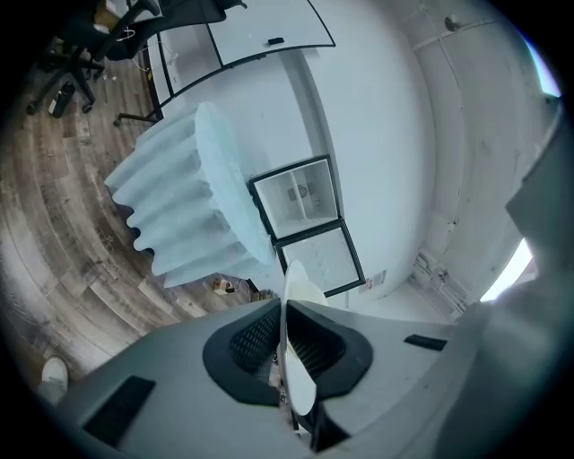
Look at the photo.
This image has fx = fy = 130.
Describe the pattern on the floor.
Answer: The floor has a wood-grain plank pattern in brown and grey tones.
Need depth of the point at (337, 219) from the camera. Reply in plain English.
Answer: Somewhere near 2.6 feet.
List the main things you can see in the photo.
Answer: There is a table with a pale cloth, a black-framed window or panel on a white wall, a black office chair, a wood-look floor, a shoe and the gripper.
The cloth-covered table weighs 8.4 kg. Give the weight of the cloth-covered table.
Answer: The cloth-covered table weighs 8.4 kg.
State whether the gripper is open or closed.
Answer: The gripper looks closed, with its pale fingers together.
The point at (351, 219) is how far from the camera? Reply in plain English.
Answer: The camera is 4.6 feet from the point at (351, 219).
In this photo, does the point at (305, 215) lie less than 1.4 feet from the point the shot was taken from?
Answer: nope
